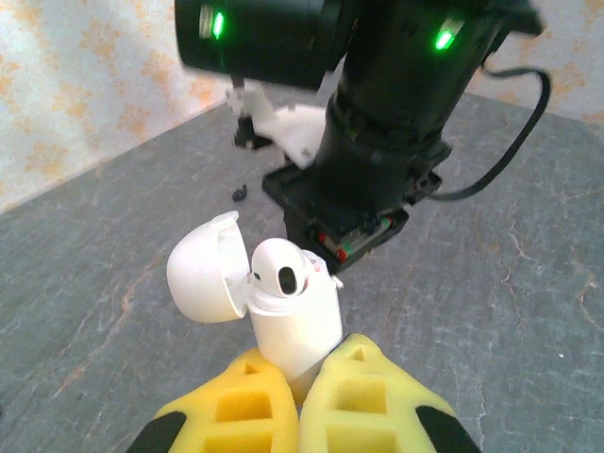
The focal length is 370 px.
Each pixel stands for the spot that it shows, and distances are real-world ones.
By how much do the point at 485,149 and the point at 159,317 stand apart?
489 mm

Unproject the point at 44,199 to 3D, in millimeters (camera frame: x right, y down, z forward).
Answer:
(-361, -40, 525)

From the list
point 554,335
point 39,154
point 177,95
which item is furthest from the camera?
point 177,95

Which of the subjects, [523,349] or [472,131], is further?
[472,131]

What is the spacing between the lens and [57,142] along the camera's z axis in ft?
1.756

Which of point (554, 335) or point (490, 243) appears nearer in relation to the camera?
point (554, 335)

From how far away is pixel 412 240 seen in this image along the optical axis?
0.420m

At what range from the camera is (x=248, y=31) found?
0.135 meters

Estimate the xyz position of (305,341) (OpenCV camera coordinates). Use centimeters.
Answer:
(0.2, 2.4, 7.7)

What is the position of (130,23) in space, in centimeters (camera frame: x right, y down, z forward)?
(-24.6, -30.2, 54.3)

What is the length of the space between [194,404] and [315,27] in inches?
5.01

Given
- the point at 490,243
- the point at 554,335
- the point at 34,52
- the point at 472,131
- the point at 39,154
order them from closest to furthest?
the point at 554,335 < the point at 490,243 < the point at 34,52 < the point at 39,154 < the point at 472,131

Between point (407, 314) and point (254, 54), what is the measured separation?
0.285 m

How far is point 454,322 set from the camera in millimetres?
343

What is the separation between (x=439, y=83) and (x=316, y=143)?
0.316 feet

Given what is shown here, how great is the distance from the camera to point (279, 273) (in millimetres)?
77

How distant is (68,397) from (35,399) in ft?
0.094

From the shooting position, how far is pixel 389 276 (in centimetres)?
38.6

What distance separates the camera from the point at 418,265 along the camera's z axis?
394 mm

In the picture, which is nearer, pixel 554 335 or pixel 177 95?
pixel 554 335

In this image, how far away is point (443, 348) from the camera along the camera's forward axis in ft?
1.067

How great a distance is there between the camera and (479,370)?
1.015 feet

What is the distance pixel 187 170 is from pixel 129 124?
0.490ft
